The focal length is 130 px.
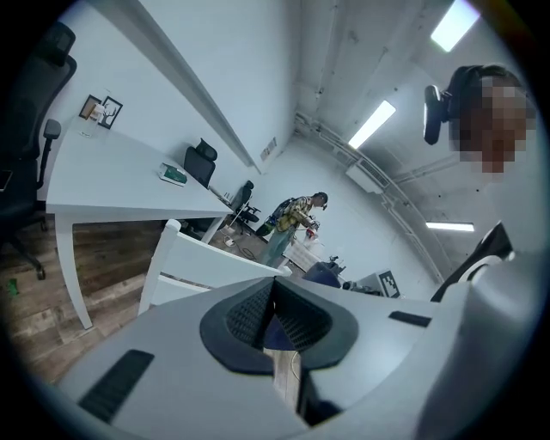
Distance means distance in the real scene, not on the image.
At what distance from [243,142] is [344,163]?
9.036 ft

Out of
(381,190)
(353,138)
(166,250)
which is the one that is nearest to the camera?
(166,250)

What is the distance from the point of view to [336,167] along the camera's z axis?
319.5cm

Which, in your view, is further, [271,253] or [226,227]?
[226,227]

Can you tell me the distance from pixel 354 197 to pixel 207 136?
353.2 cm

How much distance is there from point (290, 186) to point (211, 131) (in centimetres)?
235.4

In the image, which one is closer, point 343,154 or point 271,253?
point 271,253

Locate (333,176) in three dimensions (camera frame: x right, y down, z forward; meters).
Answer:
(1.614, -1.103, 3.210)

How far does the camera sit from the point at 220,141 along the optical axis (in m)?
1.591

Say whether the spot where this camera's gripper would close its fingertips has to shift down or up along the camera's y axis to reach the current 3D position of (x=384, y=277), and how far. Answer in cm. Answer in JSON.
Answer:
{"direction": "down", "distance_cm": 4.9}

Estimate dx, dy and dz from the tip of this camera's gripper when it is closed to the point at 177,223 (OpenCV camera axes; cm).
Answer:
(-18.6, -4.3, 9.8)

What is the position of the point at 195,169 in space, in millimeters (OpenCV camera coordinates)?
(-858, -526, 1248)

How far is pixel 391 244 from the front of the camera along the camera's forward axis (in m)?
3.014

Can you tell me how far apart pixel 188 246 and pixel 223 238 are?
2024 mm

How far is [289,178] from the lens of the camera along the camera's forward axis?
11.032 ft

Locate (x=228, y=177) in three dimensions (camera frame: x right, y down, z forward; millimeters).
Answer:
(-874, -771, 2348)

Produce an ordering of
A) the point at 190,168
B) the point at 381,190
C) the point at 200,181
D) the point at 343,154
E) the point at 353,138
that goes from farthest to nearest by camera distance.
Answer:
the point at 343,154
the point at 381,190
the point at 353,138
the point at 200,181
the point at 190,168

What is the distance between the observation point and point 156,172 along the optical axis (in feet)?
1.830

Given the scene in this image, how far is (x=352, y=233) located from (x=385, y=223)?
3.639 feet

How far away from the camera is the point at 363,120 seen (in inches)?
68.41

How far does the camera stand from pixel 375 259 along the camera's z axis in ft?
10.074

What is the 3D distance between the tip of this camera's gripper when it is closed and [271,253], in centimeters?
192.5

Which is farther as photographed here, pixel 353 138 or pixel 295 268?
pixel 295 268

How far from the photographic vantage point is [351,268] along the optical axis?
3.154 metres

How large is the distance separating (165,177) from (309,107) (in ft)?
9.585

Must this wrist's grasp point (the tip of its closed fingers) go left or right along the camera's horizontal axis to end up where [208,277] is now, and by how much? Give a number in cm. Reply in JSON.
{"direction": "left", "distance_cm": 15.6}

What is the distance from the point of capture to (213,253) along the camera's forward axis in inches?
9.88
